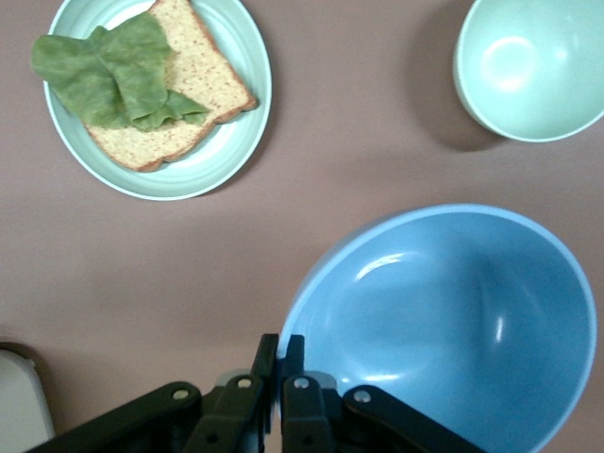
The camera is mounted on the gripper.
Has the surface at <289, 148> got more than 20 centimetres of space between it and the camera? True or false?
True.
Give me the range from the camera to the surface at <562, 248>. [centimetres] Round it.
14 centimetres.
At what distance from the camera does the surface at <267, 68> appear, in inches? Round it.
12 inches.
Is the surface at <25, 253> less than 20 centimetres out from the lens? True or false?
False.
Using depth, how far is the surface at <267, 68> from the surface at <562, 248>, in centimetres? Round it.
26 centimetres.
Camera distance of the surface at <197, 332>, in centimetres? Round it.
39 centimetres.
